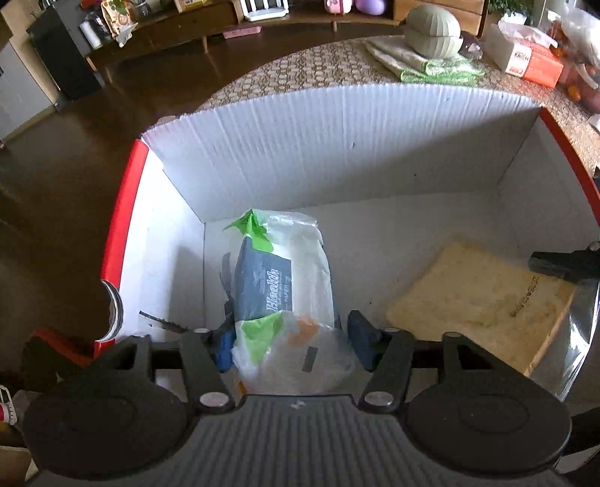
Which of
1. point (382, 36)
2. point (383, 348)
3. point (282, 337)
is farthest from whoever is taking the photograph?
point (382, 36)

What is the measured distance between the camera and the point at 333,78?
0.32 metres

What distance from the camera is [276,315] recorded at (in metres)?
0.14

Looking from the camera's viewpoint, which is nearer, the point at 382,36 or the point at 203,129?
the point at 203,129

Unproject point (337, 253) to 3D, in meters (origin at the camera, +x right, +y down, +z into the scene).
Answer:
(0.031, 0.003, 0.213)

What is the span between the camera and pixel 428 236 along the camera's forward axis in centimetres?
21.0

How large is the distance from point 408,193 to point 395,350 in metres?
0.17

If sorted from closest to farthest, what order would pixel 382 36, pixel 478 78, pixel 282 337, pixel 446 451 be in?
pixel 446 451, pixel 282 337, pixel 478 78, pixel 382 36

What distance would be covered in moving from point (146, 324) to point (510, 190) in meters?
0.29

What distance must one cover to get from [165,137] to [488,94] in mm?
207

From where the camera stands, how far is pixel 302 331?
13.1cm

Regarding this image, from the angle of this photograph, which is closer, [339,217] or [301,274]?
[301,274]

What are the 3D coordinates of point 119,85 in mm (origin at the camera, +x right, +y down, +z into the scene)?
(-1278, -1180, 1460)

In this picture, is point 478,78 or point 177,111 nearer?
point 478,78

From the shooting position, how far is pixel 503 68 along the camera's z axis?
307mm

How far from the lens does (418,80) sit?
29.9 cm

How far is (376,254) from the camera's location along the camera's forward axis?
210 millimetres

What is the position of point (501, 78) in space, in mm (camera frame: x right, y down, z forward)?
(333, -280, 302)

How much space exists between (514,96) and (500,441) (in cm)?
19.8

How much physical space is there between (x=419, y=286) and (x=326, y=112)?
0.404 ft

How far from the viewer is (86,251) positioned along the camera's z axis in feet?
3.17

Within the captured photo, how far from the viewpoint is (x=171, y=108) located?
121.2cm

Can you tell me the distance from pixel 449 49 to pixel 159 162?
1.313 feet
